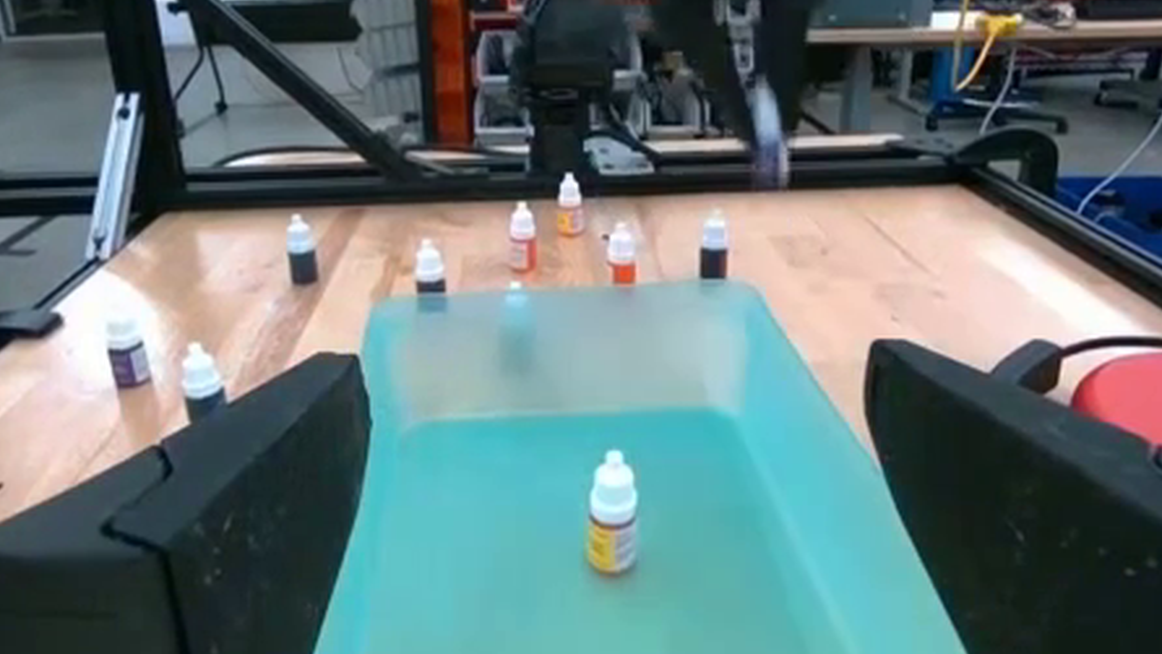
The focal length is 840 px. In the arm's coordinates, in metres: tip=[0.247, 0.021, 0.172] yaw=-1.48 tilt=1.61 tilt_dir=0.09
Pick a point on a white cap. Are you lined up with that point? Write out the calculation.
White cap: pixel (204, 381)
Going straight down, the gripper lands: below the image
Offset right in the image: about -0.179 m
Offset up in the image: about 0.261 m
Image right, in the arm's axes = (cos(yaw), sin(yaw)) = (cos(-1.48), sin(-1.48)) = (0.091, -0.996)
Image up, in the arm's axes = (-sin(yaw), cos(yaw)) = (0.996, 0.091)
Move = offset right * image right + offset up * image up = -0.179 * (0.091, -0.996) + 0.261 * (0.996, 0.091) = (0.244, 0.202) m
New position = tip + move = (0.247, 0.021) + (0.244, 0.202) = (0.491, 0.223) m
Distance to move = sqrt(0.244^2 + 0.202^2) = 0.317 m
Lined up (within 0.02 m)? 0.317 >= 0.02, so no
